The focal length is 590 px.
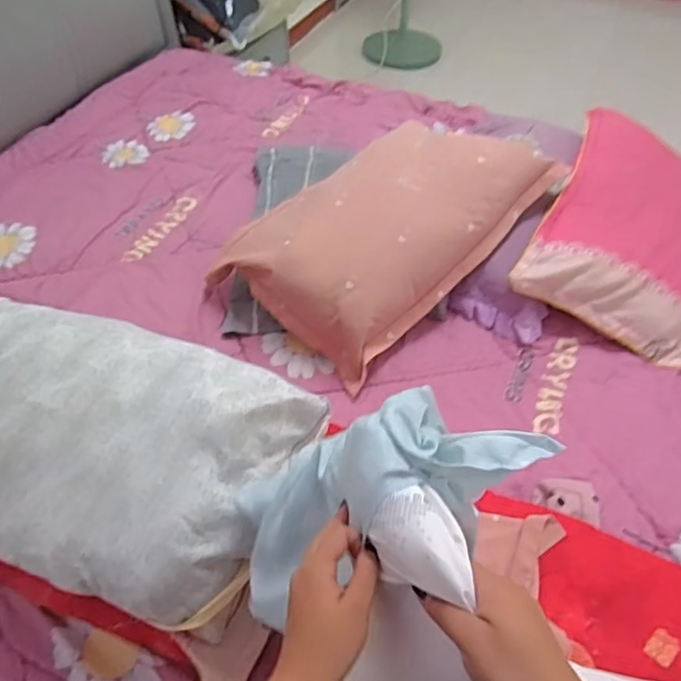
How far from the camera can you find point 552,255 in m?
1.127

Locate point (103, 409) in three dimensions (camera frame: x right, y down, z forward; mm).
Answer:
(-291, 86, 738)

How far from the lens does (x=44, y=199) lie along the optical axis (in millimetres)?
1457

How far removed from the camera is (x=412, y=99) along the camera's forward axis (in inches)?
68.20

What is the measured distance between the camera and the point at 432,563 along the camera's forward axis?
1.279ft

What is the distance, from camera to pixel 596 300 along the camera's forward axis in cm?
110.4

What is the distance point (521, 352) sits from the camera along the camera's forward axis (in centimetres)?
113.2

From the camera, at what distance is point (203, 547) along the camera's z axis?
694 mm

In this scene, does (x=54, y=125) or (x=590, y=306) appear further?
(x=54, y=125)

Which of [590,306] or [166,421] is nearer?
[166,421]

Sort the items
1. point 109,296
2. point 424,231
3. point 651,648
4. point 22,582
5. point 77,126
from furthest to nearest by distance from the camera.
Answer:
1. point 77,126
2. point 109,296
3. point 424,231
4. point 22,582
5. point 651,648

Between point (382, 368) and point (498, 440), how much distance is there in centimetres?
61.4

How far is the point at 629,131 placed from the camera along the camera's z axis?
136.5 centimetres

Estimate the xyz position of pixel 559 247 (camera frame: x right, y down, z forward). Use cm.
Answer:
(43.1, -18.0, 113.3)

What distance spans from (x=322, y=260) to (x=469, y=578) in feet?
2.448

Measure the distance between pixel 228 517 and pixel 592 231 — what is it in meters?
0.888

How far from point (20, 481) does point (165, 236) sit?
0.789 meters

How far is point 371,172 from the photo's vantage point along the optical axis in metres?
1.139

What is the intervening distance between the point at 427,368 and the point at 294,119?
94.7 cm

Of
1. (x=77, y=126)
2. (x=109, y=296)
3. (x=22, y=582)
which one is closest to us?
(x=22, y=582)

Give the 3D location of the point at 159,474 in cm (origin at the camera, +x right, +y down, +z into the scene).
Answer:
(-21.7, 16.3, 71.4)

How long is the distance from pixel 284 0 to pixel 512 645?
2246 mm
